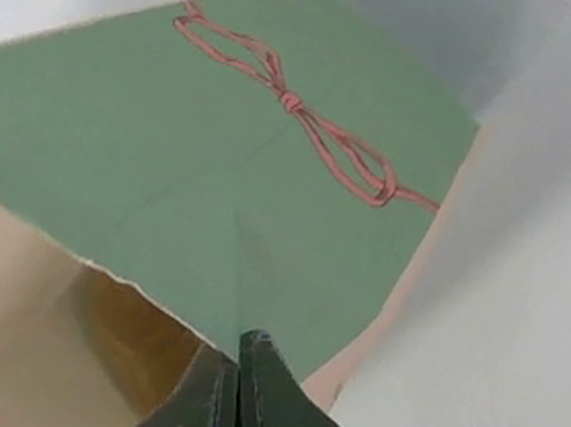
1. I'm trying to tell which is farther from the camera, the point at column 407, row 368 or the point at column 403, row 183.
the point at column 407, row 368
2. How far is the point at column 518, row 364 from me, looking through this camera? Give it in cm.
41.6 centimeters
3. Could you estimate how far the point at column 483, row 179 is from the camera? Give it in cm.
39.8 centimeters
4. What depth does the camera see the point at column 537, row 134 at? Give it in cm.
38.5 centimeters
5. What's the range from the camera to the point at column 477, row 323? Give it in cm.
41.7 centimeters
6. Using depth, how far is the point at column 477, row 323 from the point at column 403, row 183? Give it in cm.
18.4 centimeters
